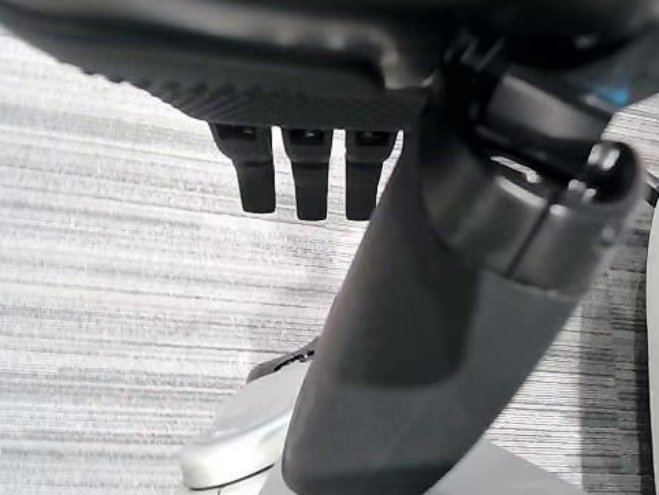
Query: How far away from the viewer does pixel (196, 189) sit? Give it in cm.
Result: 54.9 cm
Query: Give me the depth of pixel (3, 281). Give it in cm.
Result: 49.4 cm
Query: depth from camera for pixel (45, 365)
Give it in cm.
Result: 47.7 cm
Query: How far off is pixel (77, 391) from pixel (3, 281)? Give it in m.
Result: 0.155 m
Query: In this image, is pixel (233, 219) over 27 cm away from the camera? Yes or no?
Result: Yes
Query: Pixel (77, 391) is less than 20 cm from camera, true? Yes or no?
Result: No
